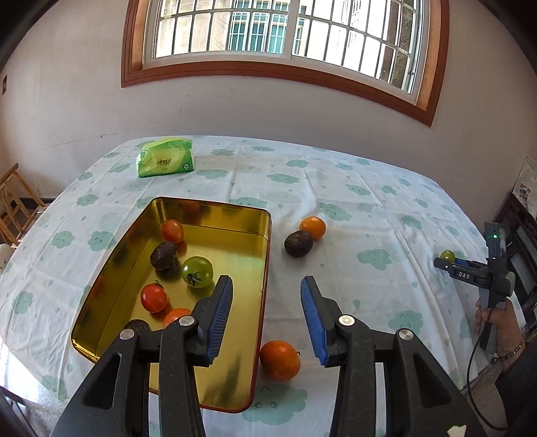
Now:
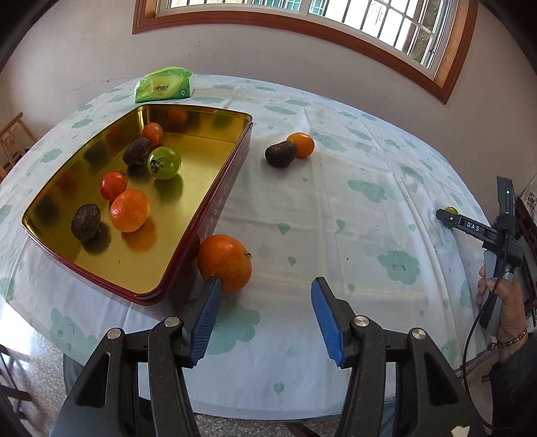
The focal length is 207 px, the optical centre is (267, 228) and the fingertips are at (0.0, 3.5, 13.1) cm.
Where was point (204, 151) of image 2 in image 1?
[225, 244]
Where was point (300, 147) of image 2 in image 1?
[314, 233]
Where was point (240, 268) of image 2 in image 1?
[292, 364]
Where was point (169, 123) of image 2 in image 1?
[183, 212]
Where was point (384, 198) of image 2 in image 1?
[389, 262]
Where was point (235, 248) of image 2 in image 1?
[287, 350]
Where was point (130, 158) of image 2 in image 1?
[161, 265]
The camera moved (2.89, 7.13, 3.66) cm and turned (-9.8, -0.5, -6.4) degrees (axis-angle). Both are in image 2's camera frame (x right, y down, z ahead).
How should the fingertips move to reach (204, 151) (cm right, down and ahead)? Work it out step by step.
In image 1: (225, 244)
Lens distortion: too large to triangulate
Estimated depth ~ 24.6 cm
Right of the camera ~ -8.2 cm
Down from the camera ~ -10.0 cm
From the fingertips = (right, down, depth) - fingertips = (-8.2, -10.0, 24.6) - (0.0, 3.5, 13.1) = (-8.2, -13.5, 11.5) cm
Would the fingertips close on that exact spot? no
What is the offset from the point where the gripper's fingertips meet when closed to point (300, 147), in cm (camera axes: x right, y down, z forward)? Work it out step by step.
In image 1: (314, 233)
Lens distortion: too large to triangulate
Estimated depth ~ 26.1 cm
Right of the camera ~ 4.5 cm
Down from the camera ~ -10.9 cm
From the fingertips = (right, down, depth) - fingertips = (4.5, -10.9, 26.1) - (0.0, 3.5, 13.1) = (4.5, -14.4, 13.0) cm
Would the fingertips close on that exact spot? no
